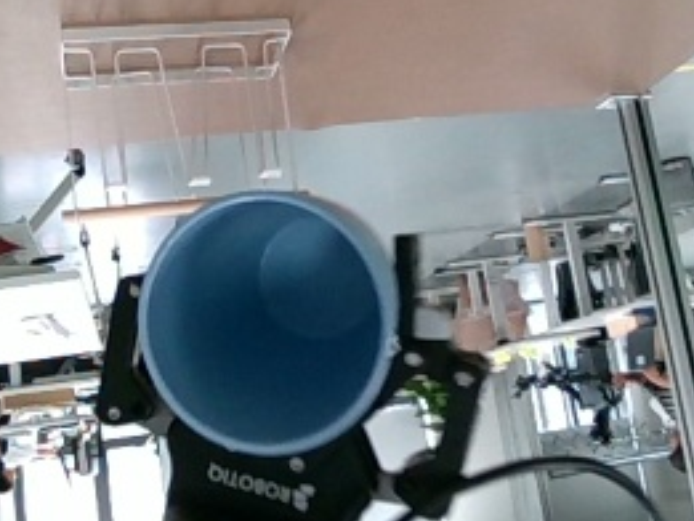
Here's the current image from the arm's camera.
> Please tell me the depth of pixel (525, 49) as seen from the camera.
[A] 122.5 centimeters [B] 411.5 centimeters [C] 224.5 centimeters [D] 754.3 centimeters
A
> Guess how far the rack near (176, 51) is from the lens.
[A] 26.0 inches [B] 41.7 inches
B
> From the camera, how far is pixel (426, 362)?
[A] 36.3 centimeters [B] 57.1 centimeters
A
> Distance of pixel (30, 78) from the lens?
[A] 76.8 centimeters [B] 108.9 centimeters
B
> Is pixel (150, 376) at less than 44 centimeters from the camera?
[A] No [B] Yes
B
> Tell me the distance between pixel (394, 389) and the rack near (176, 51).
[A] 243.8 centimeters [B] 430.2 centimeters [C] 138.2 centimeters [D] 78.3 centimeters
D
